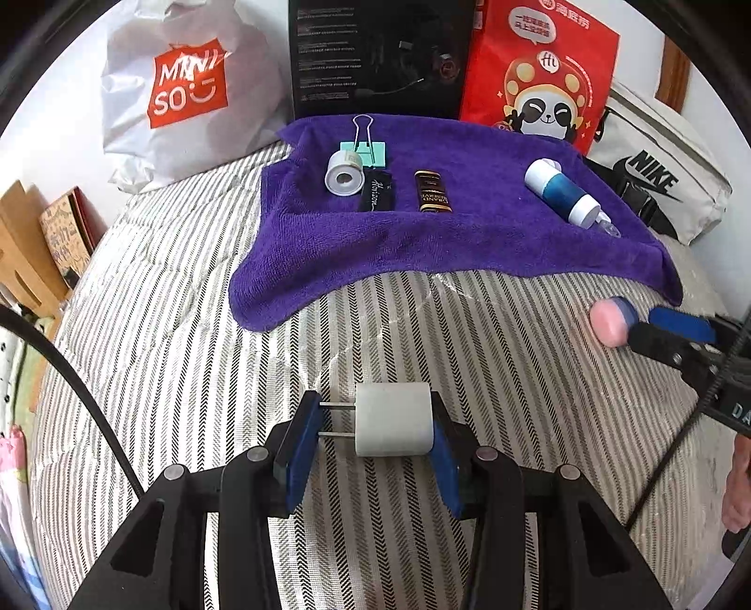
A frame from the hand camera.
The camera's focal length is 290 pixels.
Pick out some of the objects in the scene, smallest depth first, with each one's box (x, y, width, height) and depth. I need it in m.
white tape roll: [355, 383, 79, 74], 0.097 m
pink and blue ball: [590, 296, 49, 51], 0.134 m
purple towel: [229, 115, 453, 216], 0.137 m
black small packet: [358, 169, 36, 43], 0.189 m
black and gold packet: [414, 169, 38, 44], 0.194 m
white tape roll: [325, 150, 40, 46], 0.196 m
teal binder clip: [340, 114, 46, 54], 0.227 m

